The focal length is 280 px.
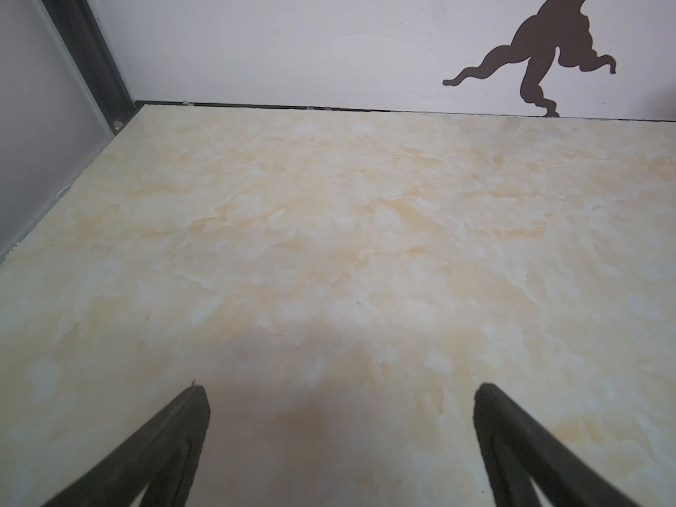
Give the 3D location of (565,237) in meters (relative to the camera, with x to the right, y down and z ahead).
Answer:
(0.206, -0.014, 0.258)

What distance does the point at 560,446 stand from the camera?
0.069 metres

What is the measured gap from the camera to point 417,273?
22.3 centimetres

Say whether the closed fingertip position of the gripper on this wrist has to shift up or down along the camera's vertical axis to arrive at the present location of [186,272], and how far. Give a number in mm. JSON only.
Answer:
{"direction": "up", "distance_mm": 35}

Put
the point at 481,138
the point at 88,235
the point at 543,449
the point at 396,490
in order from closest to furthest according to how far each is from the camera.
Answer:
1. the point at 543,449
2. the point at 396,490
3. the point at 88,235
4. the point at 481,138

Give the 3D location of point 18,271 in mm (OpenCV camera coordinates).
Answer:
(-231, 12, 203)

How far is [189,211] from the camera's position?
0.252m

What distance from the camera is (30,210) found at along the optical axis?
26.7cm

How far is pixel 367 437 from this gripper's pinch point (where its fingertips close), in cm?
7.5

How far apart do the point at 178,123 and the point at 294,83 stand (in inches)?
6.50

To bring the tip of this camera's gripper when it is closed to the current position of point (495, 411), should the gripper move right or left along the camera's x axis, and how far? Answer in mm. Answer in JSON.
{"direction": "right", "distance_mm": 48}

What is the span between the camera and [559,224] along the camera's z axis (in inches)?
10.53

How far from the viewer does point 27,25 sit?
272 millimetres

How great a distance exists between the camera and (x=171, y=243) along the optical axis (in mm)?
228

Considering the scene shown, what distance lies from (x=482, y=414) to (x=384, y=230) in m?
0.173

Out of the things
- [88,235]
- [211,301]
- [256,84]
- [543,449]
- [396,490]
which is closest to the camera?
[543,449]

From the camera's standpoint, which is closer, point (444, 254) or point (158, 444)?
point (158, 444)

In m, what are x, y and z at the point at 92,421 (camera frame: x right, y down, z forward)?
(-0.129, 0.082, 0.151)

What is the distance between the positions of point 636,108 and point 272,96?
573 mm

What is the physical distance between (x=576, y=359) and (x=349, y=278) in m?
0.157

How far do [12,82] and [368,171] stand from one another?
35.0 centimetres

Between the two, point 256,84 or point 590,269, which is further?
point 256,84

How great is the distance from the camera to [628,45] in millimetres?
388

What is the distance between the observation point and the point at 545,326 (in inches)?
7.89

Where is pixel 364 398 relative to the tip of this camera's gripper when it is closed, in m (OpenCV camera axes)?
(0.016, 0.030, 0.070)

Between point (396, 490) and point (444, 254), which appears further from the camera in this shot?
point (444, 254)

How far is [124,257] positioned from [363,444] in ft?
0.685
